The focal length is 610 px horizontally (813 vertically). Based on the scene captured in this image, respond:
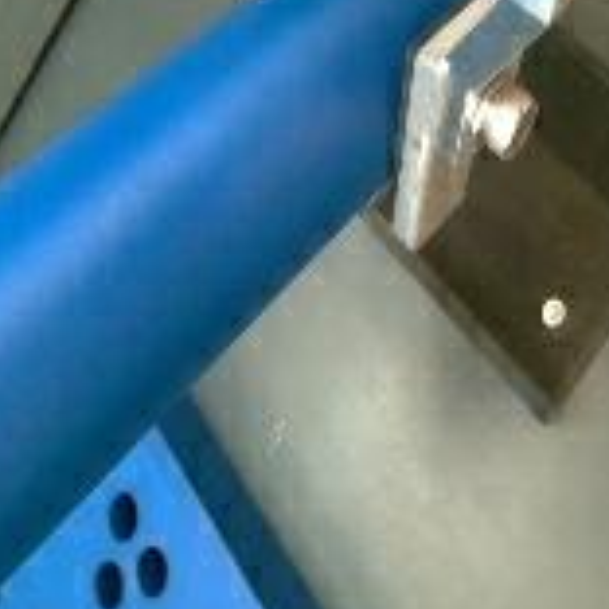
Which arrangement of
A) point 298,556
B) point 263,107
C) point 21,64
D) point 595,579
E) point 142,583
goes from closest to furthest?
point 263,107 < point 595,579 < point 142,583 < point 298,556 < point 21,64

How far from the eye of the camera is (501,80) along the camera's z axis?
0.370 feet

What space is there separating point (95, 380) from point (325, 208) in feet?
0.17

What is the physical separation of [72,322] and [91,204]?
0.050 feet

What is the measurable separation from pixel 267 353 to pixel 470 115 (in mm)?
245

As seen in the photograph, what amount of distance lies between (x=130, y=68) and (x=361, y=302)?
0.20 m

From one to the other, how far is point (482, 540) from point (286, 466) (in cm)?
10.5

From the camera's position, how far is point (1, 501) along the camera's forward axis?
9.2cm

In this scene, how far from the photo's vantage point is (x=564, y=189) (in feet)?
0.94

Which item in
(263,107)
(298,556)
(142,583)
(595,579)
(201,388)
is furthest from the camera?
(201,388)

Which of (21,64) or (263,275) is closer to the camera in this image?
(263,275)

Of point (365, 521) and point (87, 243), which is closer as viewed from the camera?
point (87, 243)

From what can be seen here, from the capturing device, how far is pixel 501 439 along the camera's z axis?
296mm

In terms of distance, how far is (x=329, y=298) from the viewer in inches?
13.24

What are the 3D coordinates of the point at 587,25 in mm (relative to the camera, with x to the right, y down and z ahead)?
(142, -105, 297)

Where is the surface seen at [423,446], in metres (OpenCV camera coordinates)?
(0.060, 0.053, 0.310)

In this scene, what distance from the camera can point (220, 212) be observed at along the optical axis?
10.7cm

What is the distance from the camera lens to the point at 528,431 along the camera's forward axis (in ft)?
0.96

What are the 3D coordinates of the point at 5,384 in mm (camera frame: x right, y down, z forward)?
(-44, 9, 90)

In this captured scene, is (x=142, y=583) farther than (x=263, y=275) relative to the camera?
Yes

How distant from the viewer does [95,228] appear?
99mm

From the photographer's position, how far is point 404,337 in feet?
1.05
